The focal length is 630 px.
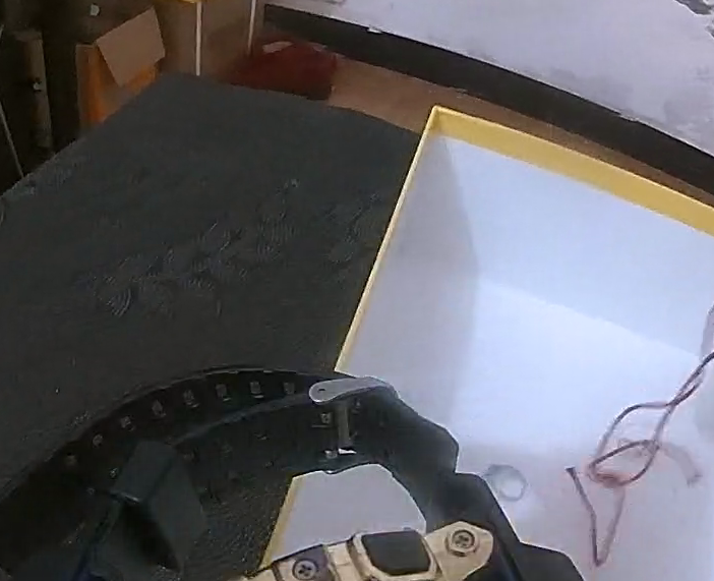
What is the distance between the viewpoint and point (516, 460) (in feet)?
0.984

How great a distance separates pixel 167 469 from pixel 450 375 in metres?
0.247

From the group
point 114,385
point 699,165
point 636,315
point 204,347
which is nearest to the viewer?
point 114,385

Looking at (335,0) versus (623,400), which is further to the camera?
(335,0)

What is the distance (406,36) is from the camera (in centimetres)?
155.8

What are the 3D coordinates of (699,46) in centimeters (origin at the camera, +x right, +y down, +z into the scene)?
(87.1, -61.9, 131.4)

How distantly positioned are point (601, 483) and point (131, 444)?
0.266 m

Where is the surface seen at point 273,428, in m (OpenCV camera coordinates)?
(-0.015, 0.025, 0.112)

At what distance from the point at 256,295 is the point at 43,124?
2.882 feet

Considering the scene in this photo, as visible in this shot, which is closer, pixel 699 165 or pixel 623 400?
pixel 623 400

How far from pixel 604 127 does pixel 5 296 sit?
1560 mm

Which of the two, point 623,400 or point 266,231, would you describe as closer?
point 623,400

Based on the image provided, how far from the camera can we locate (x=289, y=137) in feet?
1.551

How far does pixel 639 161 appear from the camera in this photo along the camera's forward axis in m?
1.546

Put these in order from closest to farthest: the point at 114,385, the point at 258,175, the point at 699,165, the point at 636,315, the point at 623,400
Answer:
1. the point at 114,385
2. the point at 623,400
3. the point at 636,315
4. the point at 258,175
5. the point at 699,165

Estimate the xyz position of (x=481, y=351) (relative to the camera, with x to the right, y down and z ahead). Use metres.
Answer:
(0.071, 0.034, 0.347)

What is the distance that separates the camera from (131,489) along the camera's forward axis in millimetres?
94

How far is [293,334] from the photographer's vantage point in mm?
331

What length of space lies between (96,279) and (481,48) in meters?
1.430

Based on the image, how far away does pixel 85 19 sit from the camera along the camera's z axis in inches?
40.40

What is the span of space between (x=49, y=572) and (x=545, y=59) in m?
1.640

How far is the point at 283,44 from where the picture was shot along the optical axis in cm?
142.2

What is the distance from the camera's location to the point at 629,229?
339mm
